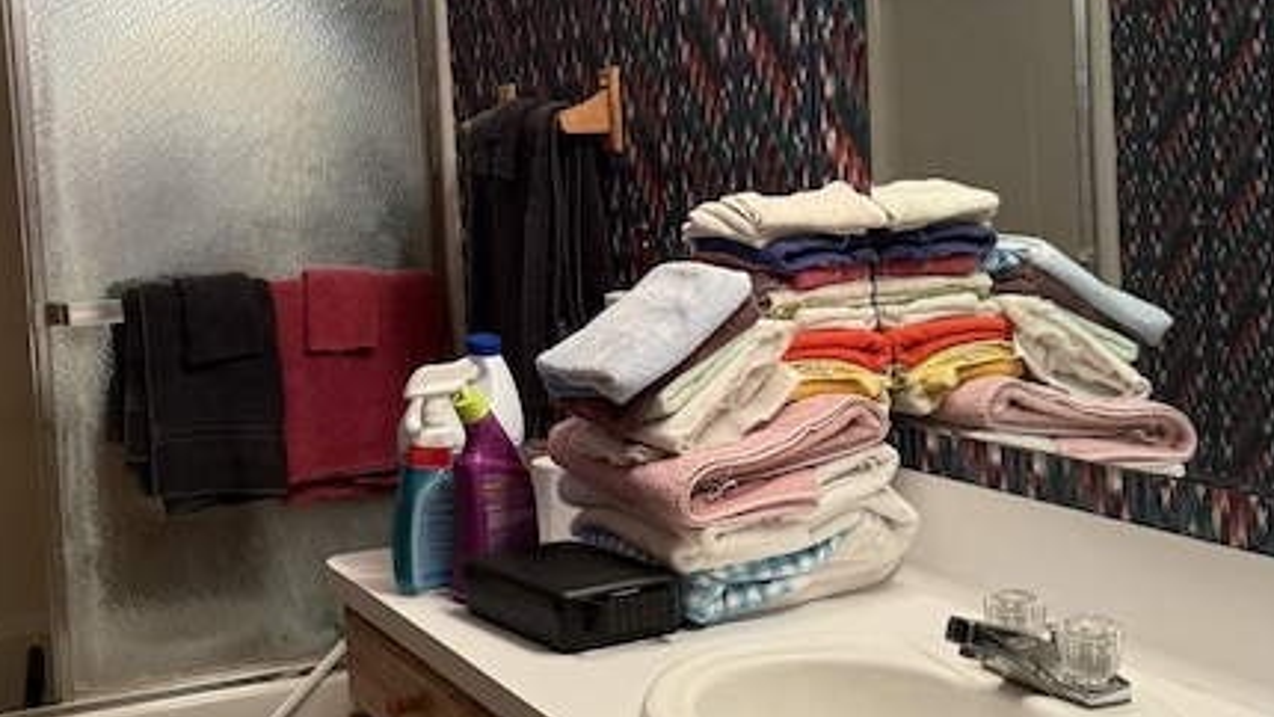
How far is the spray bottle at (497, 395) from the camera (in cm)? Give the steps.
Opposite edges: (477, 333), (519, 447)
True size ~ 14.9 cm
Apparent size = sqrt((519 - 477)**2 + (447 - 333)**2) = 121 px
Focal length ~ 1750 px
Depth = focal length * true size / apparent size = 1750 * 14.9 / 121 = 215.5 cm
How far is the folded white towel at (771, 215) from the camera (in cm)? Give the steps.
Opposite edges: (682, 234), (884, 212)
True size ~ 22.0 cm
Apparent size = sqrt((884 - 682)**2 + (234 - 212)**2) = 203 px
Depth = focal length * true size / apparent size = 1750 * 22.0 / 203 = 189.7 cm
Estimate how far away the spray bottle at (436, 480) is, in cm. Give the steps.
Opposite edges: (442, 364), (416, 596)
True size ~ 26.7 cm
Apparent size = sqrt((442 - 416)**2 + (596 - 364)**2) = 233 px
Depth = focal length * true size / apparent size = 1750 * 26.7 / 233 = 200.5 cm
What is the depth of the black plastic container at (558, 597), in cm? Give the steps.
Opposite edges: (467, 610), (678, 580)
True size ~ 20.9 cm
Apparent size = sqrt((678 - 467)**2 + (610 - 580)**2) = 213 px
Depth = focal length * true size / apparent size = 1750 * 20.9 / 213 = 171.7 cm
